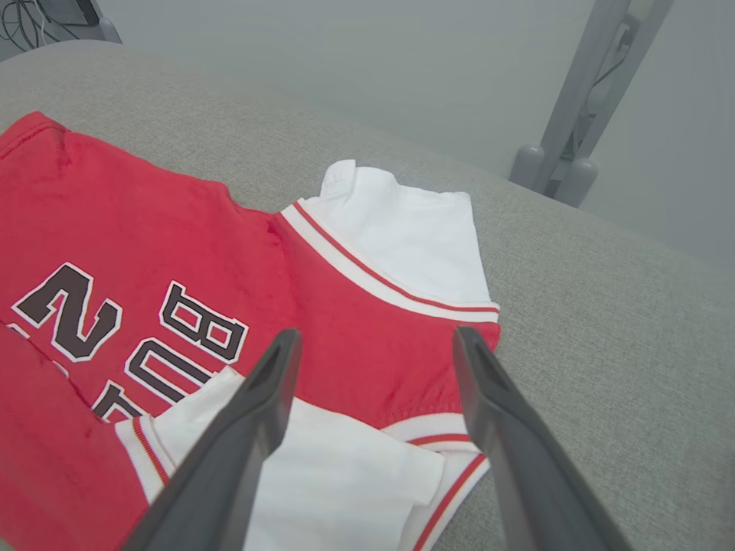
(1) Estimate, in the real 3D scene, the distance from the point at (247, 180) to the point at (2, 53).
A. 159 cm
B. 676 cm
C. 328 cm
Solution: A
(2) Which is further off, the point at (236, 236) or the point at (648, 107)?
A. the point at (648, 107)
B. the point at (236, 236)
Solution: A
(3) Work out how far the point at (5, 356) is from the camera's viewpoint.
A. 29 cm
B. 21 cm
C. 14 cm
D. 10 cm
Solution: B
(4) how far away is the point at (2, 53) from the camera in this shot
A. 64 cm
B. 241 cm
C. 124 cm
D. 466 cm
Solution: C
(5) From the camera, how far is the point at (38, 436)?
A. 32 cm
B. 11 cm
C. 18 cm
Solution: C
